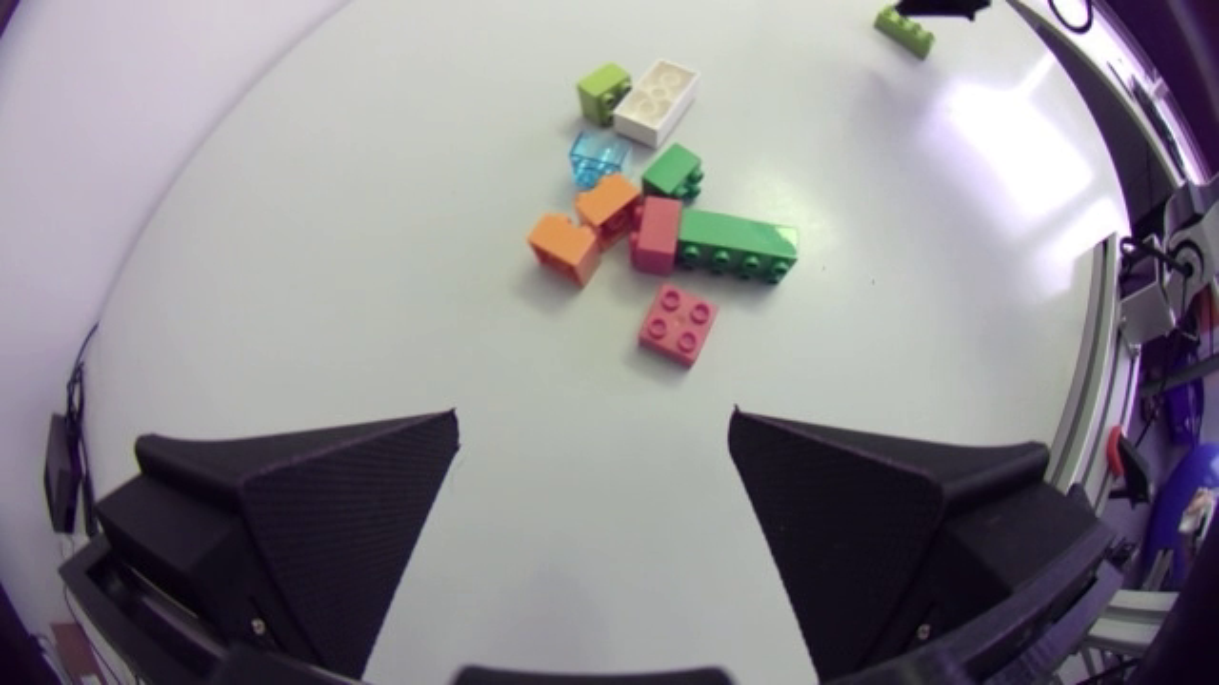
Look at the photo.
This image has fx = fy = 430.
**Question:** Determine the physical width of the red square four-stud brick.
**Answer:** 0.031m

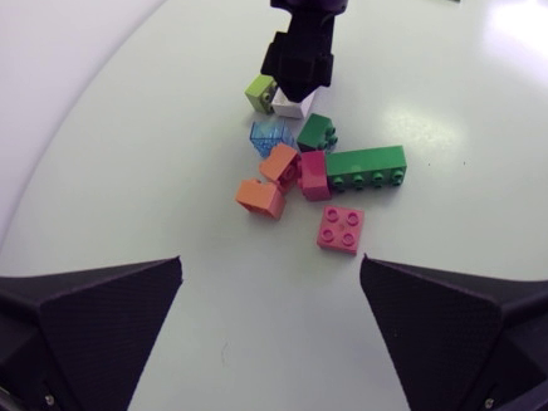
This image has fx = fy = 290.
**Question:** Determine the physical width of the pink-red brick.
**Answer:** 0.032m

